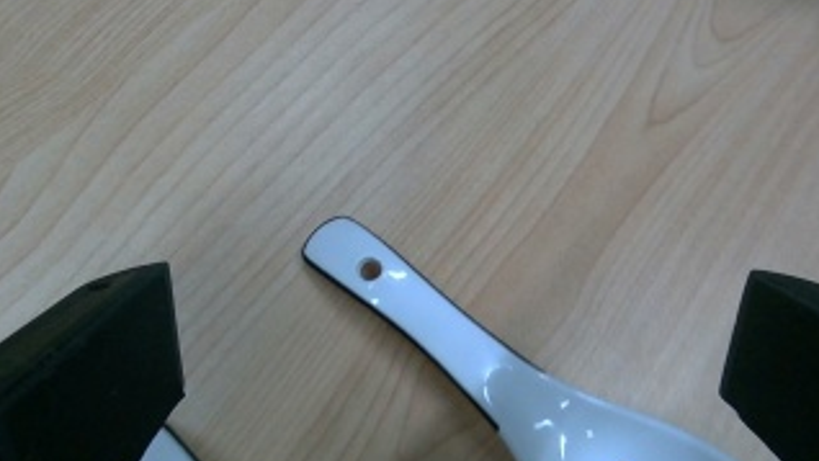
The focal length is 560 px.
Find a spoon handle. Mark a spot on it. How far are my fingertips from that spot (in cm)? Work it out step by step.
Where the fingertips would meet: pixel (446, 305), depth ≈ 11.4 cm
Spoon handle: pixel (348, 253), depth ≈ 14.6 cm
Forward = object depth − fingertip depth = 14.6 − 11.4 = 3.2 cm
Right of the fingertips ≈ -2.3 cm
Down from the fingertips ≈ -1.1 cm
Straight-line distance = √(forward² + right² + down²) = √(3.2² + (-2.3)² + (-1.1)²) = 4.1 cm
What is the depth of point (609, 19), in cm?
18.7
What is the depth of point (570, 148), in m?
0.170
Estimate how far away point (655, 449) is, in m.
0.131
